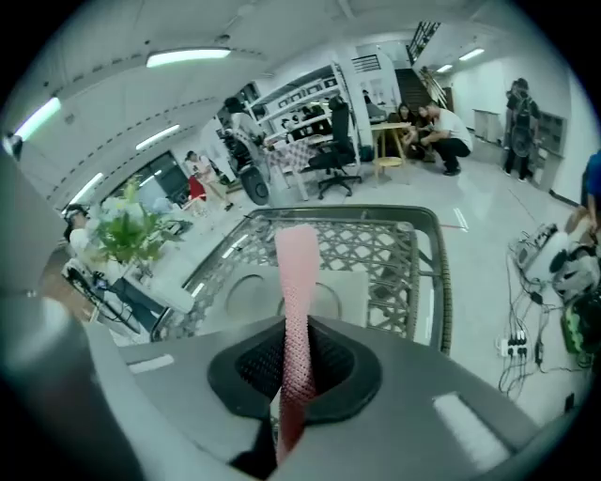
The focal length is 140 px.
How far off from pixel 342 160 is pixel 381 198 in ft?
2.088

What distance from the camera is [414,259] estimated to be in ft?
0.698

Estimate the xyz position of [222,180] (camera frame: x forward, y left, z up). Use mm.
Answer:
(2883, 1823, 1445)

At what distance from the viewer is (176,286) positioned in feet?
0.930

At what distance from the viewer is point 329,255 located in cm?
29.6

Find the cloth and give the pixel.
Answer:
(298, 281)

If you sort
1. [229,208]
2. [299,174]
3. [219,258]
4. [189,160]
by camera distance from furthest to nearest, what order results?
1. [229,208]
2. [189,160]
3. [299,174]
4. [219,258]

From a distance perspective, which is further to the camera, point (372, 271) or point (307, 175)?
point (307, 175)

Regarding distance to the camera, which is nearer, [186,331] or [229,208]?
[186,331]

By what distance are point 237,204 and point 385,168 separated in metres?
3.208

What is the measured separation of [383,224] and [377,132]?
182.8 centimetres

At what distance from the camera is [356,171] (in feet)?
6.928

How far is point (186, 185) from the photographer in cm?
406.9

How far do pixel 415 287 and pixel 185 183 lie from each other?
6.172m

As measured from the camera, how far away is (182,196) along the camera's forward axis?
13.291 feet

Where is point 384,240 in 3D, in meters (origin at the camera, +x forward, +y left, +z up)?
(0.267, -0.171, 0.007)

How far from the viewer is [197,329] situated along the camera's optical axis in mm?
266

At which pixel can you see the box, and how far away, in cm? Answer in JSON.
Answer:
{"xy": [246, 291], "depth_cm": 22.6}

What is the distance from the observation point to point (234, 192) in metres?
4.355
